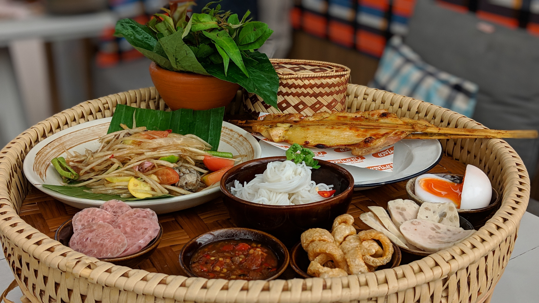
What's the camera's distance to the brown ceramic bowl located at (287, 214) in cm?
54.5
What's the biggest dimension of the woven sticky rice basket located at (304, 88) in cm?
11.9
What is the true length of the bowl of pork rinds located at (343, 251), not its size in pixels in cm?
8.4
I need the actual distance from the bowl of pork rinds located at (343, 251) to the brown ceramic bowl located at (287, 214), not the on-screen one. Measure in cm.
5.3
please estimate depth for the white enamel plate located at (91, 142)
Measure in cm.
72.6
